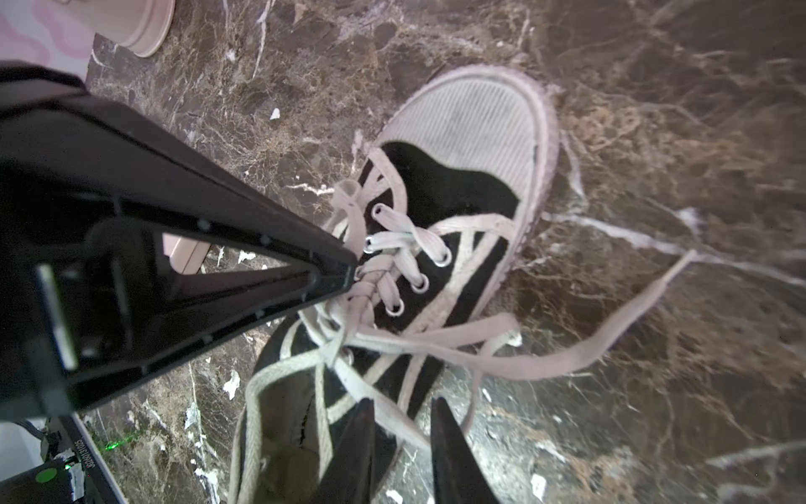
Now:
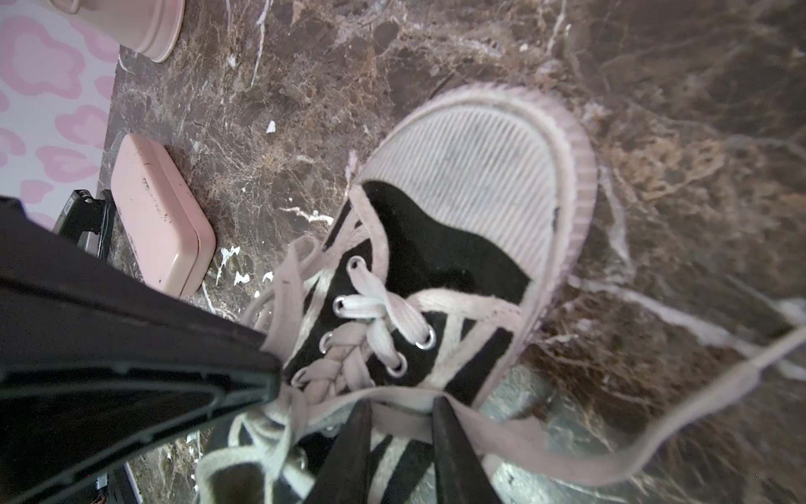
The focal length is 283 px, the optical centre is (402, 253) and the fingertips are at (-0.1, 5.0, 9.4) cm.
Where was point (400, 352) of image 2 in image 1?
[422, 272]
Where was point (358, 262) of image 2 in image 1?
[382, 207]
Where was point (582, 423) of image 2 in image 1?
[558, 322]
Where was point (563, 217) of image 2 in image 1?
[540, 153]
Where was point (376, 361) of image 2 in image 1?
[404, 280]
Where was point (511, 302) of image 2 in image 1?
[507, 217]
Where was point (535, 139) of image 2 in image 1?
[518, 99]
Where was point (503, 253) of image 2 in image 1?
[500, 181]
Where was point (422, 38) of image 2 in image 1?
[417, 36]
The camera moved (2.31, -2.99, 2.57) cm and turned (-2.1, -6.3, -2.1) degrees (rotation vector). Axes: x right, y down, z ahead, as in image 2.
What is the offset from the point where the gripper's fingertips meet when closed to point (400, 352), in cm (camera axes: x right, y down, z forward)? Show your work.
Same point in image 1: (422, 272)
Lens distortion: small
Corrected for the turn = (422, 272) rotated by (2.1, 6.3, 2.1) degrees = (453, 263)
Disparity in y = 263 - 352 = -89 px
Pixels from centre = 263 - 253 = 10 px
Depth = (focal length * move down - pixels from centre * move ahead) / disparity = (283 * (-2.99) - 10 * 2.57) / (-89) = (-846.17 - 25.7) / (-89) = -871.87 / (-89) = 9.8 cm
Right of the camera ~ -0.1 cm
Down from the camera ~ 3.2 cm
Offset = (right, down, depth) - fingertips = (-0.1, 3.2, 9.8) - (-0.1, 5.0, 9.4) = (0.0, -1.8, 0.4) cm
If I closed now, would that point be between the fingertips? maybe
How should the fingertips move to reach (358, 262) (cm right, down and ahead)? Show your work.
Same point in image 1: (382, 207)
Lens distortion: small
Corrected for the turn = (382, 207) rotated by (2.1, 6.3, 2.1) degrees = (415, 196)
Disparity in y = 196 - 262 = -66 px
Pixels from centre = 196 - 253 = -57 px
Depth = (focal length * move down - pixels from centre * move ahead) / disparity = (283 * (-2.99) - (-57) * 2.57) / (-66) = (-846.17 - (-146.49)) / (-66) = -699.68 / (-66) = 10.6 cm
Right of the camera = (x - centre x) * depth / focal length = (358 - 402) * 10.6 / 283 = -1.6 cm
Down from the camera = (y - centre y) * depth / focal length = (262 - 253) * 10.6 / 283 = 0.3 cm
Offset = (right, down, depth) - fingertips = (-1.6, 0.3, 10.6) - (-0.1, 5.0, 9.4) = (-1.5, -4.7, 1.2) cm
If I closed now, would that point be between the fingertips? no
